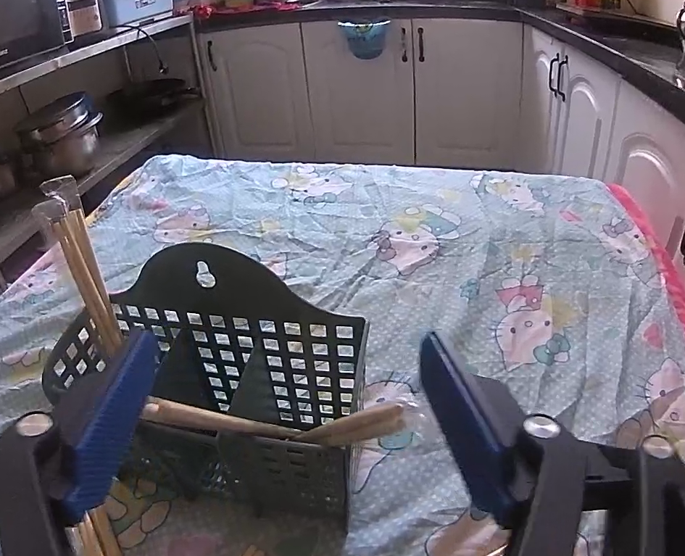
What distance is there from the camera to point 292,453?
19.3 centimetres

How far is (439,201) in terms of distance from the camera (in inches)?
21.45

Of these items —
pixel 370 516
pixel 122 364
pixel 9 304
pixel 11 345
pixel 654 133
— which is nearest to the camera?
pixel 122 364

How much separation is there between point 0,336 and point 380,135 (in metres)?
1.499

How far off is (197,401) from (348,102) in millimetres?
1504

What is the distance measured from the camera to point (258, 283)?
227mm

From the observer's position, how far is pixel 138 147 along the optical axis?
123.7 centimetres

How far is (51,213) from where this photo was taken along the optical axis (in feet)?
0.733

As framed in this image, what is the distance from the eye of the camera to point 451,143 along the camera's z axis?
63.58 inches

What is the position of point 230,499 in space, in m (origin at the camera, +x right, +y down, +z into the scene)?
(-0.068, 0.147, 0.260)

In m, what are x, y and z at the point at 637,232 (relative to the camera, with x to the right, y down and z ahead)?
(0.358, -0.042, 0.450)

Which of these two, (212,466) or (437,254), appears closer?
(212,466)

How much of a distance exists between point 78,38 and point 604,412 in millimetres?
1338

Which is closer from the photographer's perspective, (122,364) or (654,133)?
(122,364)

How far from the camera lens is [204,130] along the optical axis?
5.514ft

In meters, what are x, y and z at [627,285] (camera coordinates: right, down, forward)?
(0.294, 0.017, 0.391)

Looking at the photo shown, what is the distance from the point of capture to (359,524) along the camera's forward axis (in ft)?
0.825

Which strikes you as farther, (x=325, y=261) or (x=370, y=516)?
(x=325, y=261)

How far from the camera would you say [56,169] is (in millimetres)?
995

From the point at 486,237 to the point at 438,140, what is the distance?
125.2 cm

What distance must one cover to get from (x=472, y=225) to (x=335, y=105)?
125.2 centimetres

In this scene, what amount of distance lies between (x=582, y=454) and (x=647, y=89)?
71.1 centimetres

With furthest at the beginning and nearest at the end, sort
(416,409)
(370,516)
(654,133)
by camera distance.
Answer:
1. (654,133)
2. (416,409)
3. (370,516)
